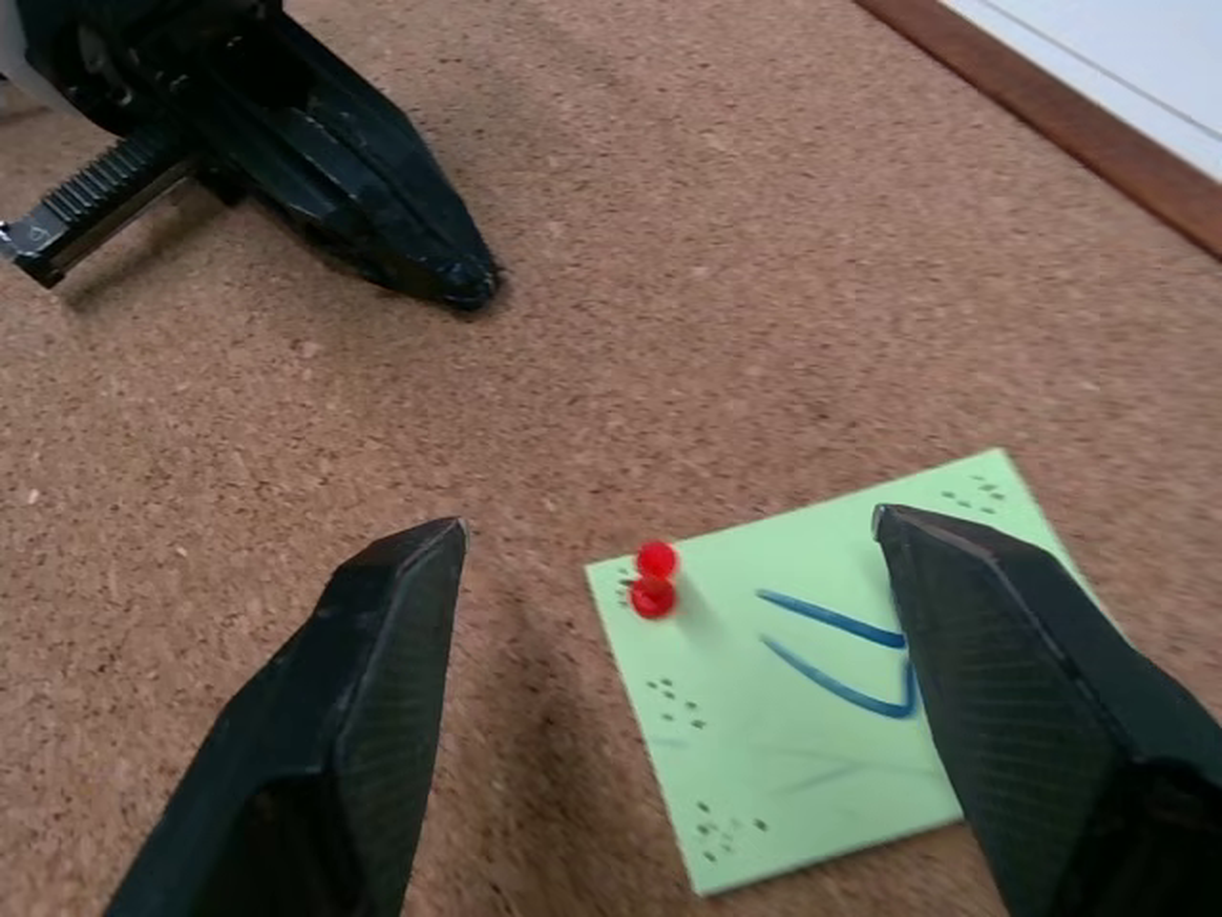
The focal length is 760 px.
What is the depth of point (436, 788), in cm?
11.1
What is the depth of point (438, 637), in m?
0.094
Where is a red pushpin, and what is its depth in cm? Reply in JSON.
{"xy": [652, 593], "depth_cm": 12.1}
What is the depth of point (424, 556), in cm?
9.0
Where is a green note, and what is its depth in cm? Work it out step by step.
Pixel: (783, 774)
Edges: (810, 507), (908, 833)
Apparent size = √((908 − 810)² + (833 − 507)²) = 340 px
Actual size ≈ 5.2 cm
Distance = focal length × actual size ÷ apparent size = 760 × 5.2 ÷ 340 = 11.6 cm
